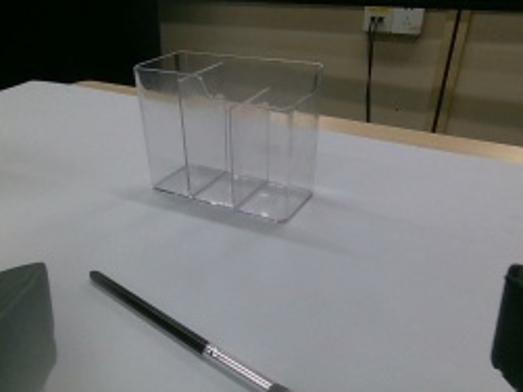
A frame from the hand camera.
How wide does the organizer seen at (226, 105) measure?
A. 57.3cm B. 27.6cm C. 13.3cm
C
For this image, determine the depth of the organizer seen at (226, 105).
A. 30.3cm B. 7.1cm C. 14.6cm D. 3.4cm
A
